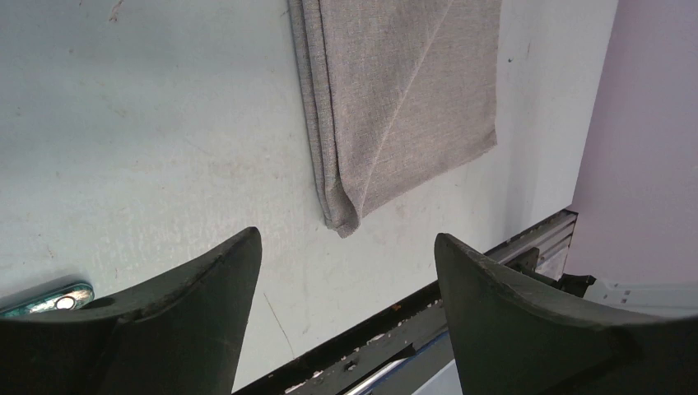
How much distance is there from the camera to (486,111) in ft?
1.280

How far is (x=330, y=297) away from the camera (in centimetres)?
30.3

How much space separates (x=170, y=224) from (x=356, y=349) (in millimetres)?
225

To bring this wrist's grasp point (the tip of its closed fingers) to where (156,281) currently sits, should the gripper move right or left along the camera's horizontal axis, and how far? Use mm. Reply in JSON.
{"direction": "left", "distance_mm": 49}

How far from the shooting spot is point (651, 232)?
66.7cm

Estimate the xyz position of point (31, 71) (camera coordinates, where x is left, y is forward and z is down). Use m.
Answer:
(0.132, 0.145, -0.053)

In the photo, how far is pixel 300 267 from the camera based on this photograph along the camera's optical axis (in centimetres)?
27.2

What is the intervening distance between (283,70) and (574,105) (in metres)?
0.554

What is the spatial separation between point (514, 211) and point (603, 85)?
370 mm

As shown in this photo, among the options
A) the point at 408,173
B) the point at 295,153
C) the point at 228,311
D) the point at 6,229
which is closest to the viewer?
the point at 228,311

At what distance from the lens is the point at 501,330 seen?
0.085m

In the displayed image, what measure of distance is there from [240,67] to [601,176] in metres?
0.764

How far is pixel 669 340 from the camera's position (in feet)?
0.145

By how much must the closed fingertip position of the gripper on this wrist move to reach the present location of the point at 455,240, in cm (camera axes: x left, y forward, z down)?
(-4.0, -2.1, -0.3)

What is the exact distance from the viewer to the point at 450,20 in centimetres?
30.9

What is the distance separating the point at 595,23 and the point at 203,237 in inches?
26.08

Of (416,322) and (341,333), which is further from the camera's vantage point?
(416,322)

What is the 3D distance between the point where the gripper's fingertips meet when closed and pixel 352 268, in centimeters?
17.0

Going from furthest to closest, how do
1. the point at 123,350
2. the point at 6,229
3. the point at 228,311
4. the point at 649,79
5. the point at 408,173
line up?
the point at 649,79, the point at 408,173, the point at 6,229, the point at 228,311, the point at 123,350

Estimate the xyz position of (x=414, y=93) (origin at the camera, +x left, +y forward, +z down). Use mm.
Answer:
(-55, 304, -91)

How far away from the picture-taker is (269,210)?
24.0 centimetres

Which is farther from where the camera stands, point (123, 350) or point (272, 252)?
point (272, 252)

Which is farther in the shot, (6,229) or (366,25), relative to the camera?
(366,25)

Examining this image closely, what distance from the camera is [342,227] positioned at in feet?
0.891

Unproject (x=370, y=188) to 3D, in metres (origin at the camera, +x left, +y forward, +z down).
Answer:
(-0.017, 0.296, -0.009)

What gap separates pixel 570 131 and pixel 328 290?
0.534 m

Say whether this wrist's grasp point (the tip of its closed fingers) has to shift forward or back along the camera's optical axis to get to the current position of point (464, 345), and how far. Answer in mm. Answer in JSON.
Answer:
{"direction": "back", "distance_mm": 37}
